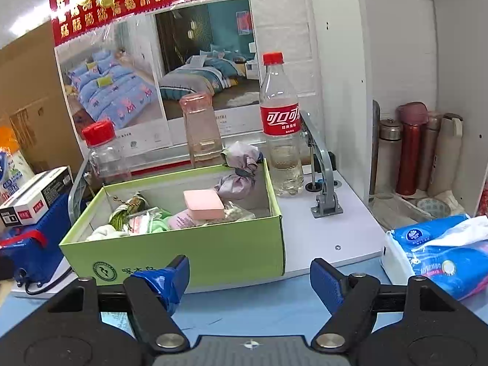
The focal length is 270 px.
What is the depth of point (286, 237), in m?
0.389
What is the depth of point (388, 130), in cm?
54.2
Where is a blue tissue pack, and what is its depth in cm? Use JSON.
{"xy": [441, 254], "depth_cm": 24.3}
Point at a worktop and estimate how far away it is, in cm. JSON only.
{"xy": [350, 226], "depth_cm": 38.7}
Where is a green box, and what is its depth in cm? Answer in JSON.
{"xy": [195, 248], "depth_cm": 28.9}
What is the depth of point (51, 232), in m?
0.386
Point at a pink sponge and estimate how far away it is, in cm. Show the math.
Location: (203, 204)
Opposite edges: (187, 207), (222, 204)
Span in pixels = √((222 − 187)² + (207 − 204)²) = 35 px
Real span ≈ 4.6 cm
Depth = focal length × real span / span in pixels = 270 × 4.6 / 35 = 35.5 cm
